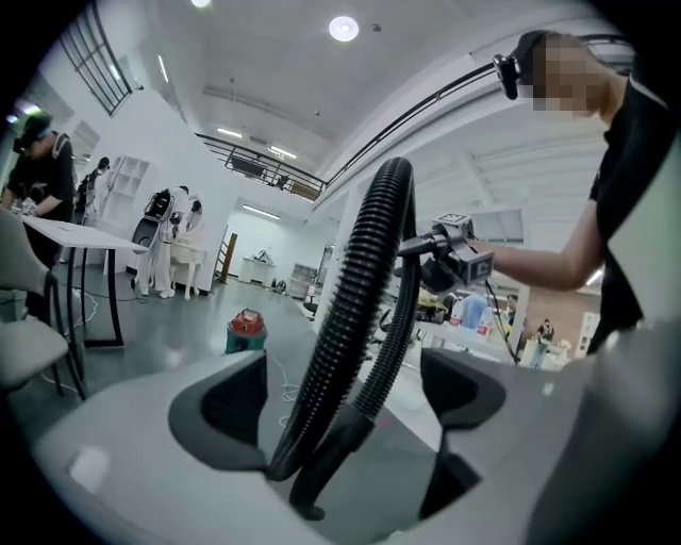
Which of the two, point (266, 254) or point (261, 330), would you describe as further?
point (266, 254)

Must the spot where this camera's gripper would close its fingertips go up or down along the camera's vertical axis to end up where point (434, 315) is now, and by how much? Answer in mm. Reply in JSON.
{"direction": "down", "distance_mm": 278}

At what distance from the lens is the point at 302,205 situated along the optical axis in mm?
4628

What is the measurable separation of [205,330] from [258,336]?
87.6 cm

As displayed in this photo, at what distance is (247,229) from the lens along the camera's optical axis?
4.768 metres

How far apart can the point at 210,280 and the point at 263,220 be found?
3.386 m

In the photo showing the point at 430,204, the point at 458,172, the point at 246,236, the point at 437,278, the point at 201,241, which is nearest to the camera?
the point at 437,278

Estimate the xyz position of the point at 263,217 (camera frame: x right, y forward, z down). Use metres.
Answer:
(-2.833, 5.042, -1.864)

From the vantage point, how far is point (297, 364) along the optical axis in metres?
1.361

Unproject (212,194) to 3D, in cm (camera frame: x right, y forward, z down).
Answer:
(-230.3, 214.4, -133.9)

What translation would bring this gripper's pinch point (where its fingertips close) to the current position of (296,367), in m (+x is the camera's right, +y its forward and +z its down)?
(-0.457, 1.199, 0.835)

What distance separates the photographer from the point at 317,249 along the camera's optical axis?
6185mm

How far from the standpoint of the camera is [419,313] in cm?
106.5

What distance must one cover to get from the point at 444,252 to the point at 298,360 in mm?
1631

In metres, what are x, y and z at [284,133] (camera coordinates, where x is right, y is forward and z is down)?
(-2.415, 4.990, -5.509)

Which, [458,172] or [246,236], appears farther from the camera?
[246,236]

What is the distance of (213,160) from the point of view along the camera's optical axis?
202.7 centimetres

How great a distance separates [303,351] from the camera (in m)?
1.648

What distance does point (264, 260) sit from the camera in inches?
197.13

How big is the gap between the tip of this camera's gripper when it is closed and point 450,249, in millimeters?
263

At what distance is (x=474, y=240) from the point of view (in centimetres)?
28.3

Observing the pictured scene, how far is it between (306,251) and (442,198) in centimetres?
477.5

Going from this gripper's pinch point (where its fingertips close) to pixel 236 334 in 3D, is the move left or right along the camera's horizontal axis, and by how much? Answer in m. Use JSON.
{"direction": "left", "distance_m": 0.793}

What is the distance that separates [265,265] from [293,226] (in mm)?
1753

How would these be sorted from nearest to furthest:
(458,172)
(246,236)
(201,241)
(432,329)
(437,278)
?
(437,278) < (432,329) < (458,172) < (201,241) < (246,236)

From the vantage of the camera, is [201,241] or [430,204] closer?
[201,241]

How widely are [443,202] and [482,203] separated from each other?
0.678 metres
